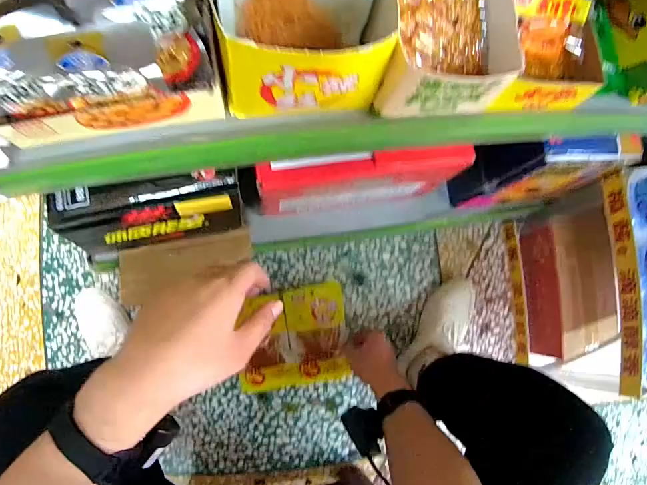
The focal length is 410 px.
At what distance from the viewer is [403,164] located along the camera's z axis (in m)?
0.455

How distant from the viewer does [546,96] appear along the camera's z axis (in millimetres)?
314

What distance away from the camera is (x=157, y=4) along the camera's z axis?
0.713 ft

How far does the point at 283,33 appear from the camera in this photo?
26.1 centimetres

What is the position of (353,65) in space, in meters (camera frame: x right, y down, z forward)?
(0.022, -0.108, 0.238)

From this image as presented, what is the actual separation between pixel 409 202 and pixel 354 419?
13.21 inches

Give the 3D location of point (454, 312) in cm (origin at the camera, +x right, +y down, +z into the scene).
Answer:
(24.7, 13.1, 72.7)

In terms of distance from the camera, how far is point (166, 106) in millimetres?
266

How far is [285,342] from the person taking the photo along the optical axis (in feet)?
2.381

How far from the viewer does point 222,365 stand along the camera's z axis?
26.3 cm

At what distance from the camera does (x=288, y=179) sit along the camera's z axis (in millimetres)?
464

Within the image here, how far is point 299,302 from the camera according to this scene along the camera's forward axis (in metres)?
0.736

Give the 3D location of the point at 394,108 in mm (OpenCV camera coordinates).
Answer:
(58, -100, 300)

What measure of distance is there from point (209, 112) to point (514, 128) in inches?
11.60

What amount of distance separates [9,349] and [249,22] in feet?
2.712
